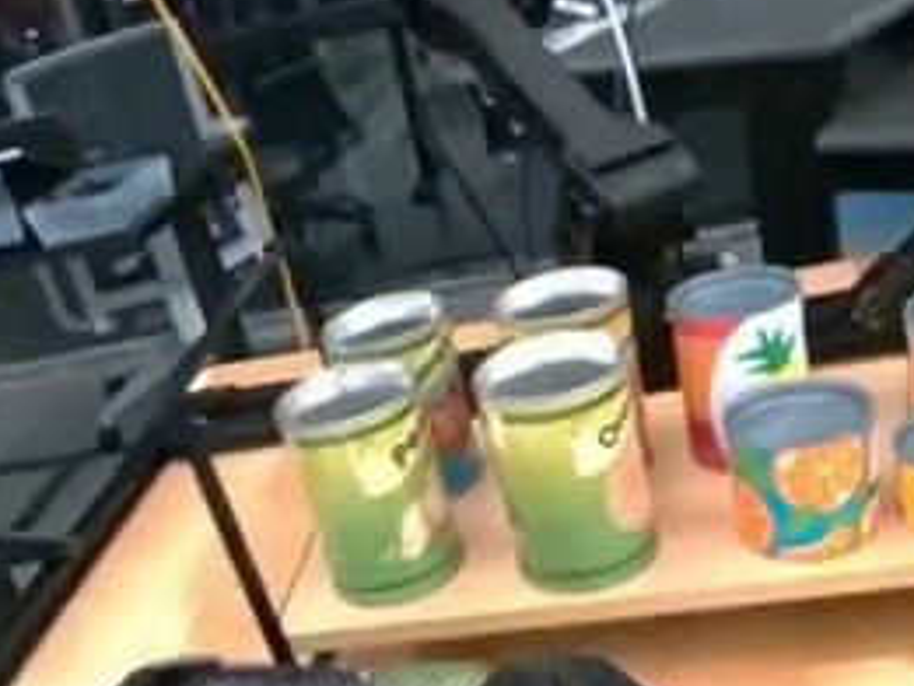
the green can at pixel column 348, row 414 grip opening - 60mm
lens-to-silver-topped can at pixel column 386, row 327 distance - 601mm
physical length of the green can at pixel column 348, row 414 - 112mm
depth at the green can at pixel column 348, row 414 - 500mm
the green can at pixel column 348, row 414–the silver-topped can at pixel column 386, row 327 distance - 115mm
